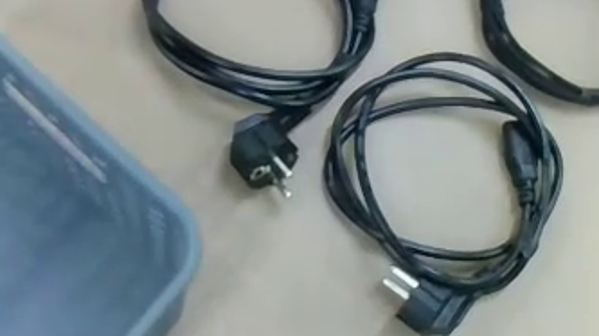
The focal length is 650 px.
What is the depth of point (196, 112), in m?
0.400
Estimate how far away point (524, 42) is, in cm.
47.5
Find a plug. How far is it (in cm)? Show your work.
Location: (261, 155)
Edges: (257, 188), (270, 115)
Size in pixels = √((270 - 257)² + (188 - 115)²) = 74 px
True size ≈ 4.6 cm
Depth = focal length × true size / size in pixels = 650 × 4.6 / 74 = 40.4 cm
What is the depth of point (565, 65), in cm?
47.9
